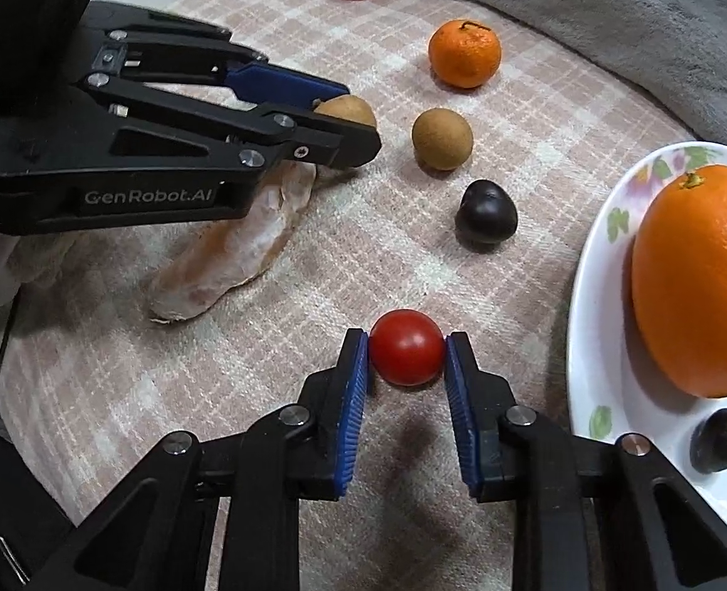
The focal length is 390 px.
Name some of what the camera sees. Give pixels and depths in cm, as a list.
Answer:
- large orange (719,280): 6.6 cm
- small red tomato (405,355): 11.6 cm

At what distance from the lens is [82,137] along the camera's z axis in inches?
2.58

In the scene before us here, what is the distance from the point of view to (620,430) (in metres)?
0.096

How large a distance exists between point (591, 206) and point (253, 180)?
135 mm

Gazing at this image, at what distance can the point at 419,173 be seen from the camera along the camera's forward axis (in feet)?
0.517

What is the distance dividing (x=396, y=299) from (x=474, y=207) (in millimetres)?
44

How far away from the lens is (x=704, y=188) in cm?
7.1

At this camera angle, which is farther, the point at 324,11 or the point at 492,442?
the point at 324,11

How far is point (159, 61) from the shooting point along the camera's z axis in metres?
0.115

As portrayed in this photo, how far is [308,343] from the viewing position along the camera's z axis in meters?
0.141

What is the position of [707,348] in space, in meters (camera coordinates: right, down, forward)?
(0.093, 0.019, 0.074)

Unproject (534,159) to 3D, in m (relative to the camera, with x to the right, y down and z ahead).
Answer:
(0.076, -0.059, 0.152)

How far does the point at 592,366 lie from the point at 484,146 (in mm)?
107

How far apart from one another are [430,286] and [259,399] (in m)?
0.076

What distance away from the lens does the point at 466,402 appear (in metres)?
0.089

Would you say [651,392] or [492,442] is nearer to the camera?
[492,442]

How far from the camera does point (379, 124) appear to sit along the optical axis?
0.553 feet
